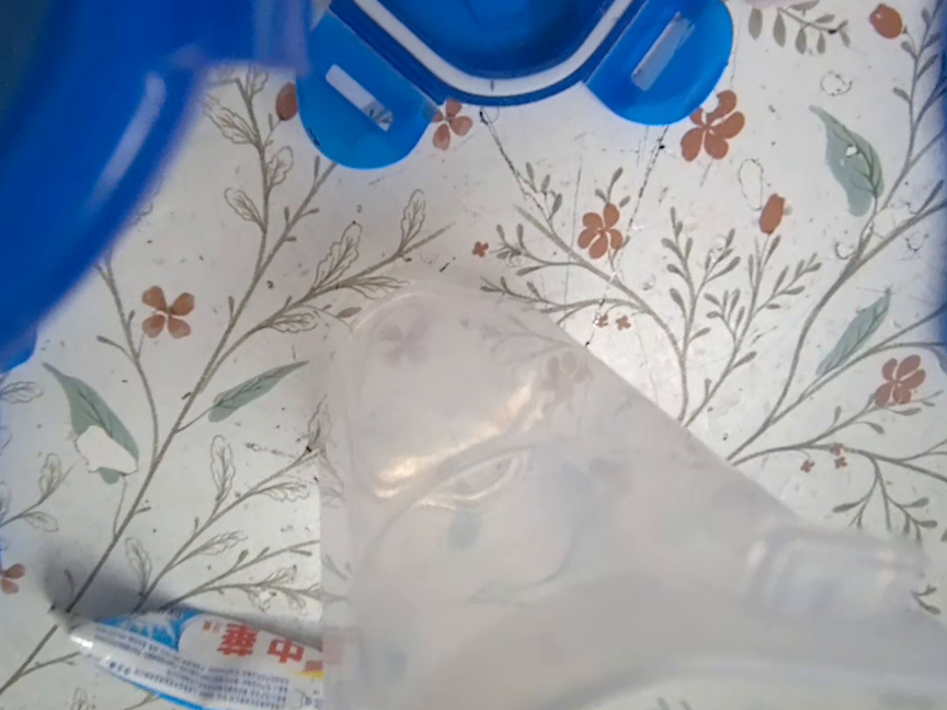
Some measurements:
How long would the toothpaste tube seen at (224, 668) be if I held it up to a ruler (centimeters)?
7.3 cm
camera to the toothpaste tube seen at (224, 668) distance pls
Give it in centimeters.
21.7 cm
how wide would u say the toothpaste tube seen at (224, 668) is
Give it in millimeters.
28 mm
